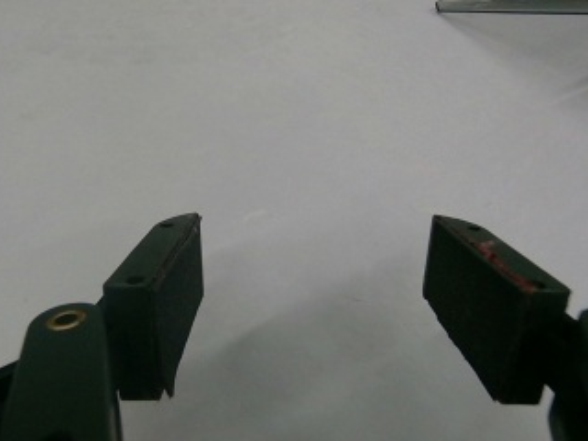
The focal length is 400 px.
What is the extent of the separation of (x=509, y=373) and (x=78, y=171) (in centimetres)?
16.3

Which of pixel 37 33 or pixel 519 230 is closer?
pixel 519 230

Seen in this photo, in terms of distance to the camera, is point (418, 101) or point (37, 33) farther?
point (37, 33)

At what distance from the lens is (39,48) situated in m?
0.227

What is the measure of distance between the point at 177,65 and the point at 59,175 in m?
0.092

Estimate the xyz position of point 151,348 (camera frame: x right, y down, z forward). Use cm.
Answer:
(-2.5, 2.2, 6.8)

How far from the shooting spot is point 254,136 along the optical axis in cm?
17.6

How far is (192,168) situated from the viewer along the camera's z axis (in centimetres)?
16.3

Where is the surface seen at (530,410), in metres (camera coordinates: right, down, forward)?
(0.055, 0.044, 0.095)

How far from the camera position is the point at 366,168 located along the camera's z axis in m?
0.164

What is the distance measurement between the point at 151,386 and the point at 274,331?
53 mm

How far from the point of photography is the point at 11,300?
0.404ft

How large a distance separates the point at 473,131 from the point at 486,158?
0.018 metres

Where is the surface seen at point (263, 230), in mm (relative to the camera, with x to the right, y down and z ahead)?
(-11, 4, 143)

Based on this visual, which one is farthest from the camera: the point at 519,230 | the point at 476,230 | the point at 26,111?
the point at 26,111

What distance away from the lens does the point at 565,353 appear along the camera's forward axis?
0.212 ft

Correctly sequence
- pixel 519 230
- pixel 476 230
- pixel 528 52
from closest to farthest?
pixel 476 230, pixel 519 230, pixel 528 52

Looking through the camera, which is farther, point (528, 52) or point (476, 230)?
point (528, 52)

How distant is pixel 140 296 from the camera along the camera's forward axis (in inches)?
2.61

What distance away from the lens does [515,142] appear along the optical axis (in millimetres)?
175

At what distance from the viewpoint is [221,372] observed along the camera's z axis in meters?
0.110

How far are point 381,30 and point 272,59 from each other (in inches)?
2.82
